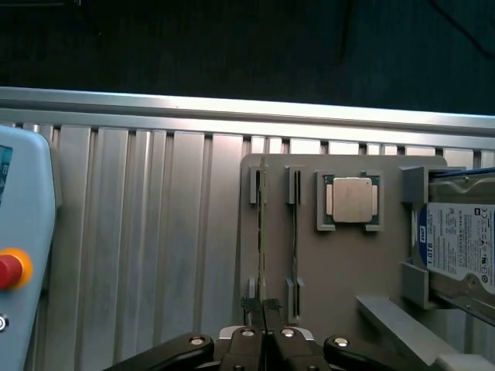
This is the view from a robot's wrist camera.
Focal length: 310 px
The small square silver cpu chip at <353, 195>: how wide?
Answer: 1.7 in
